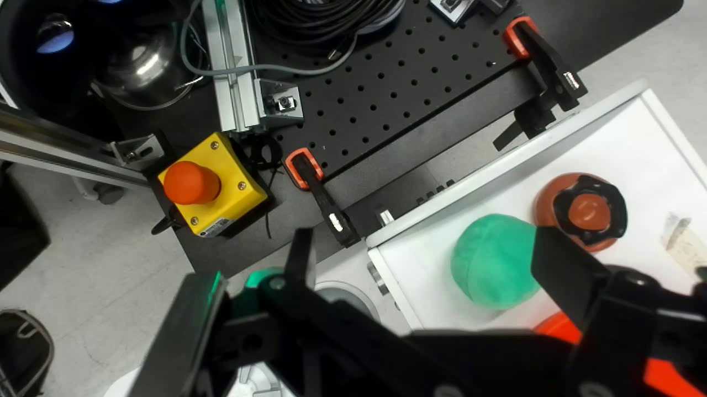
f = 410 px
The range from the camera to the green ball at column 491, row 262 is 0.26 metres.
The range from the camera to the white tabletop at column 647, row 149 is 0.32 metres.
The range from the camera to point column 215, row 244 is 0.44 metres.
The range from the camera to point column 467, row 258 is 0.27 metres.
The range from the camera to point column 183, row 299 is 0.11 metres.
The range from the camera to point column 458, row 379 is 0.07 metres.
